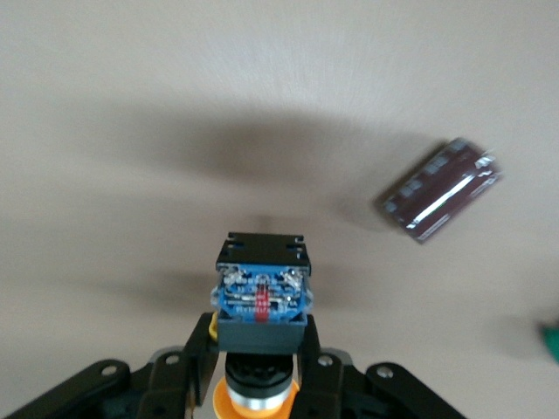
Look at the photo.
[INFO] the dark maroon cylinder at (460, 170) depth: 0.164 m
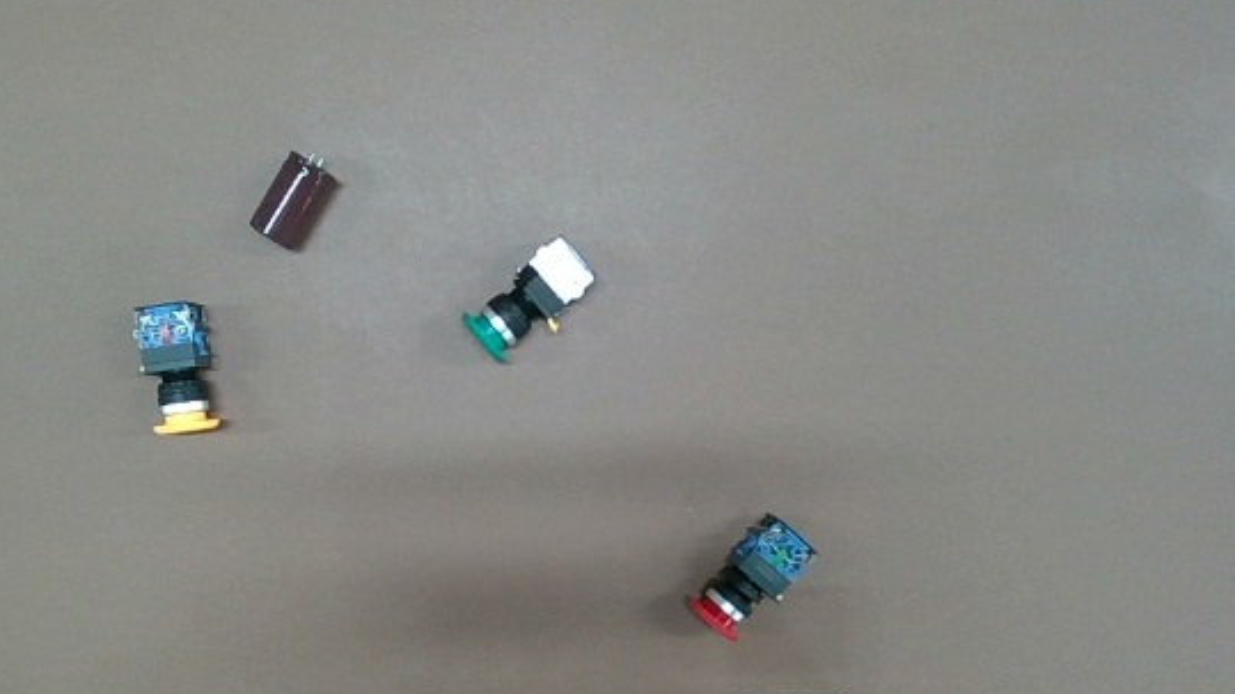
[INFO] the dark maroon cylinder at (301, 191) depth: 0.517 m
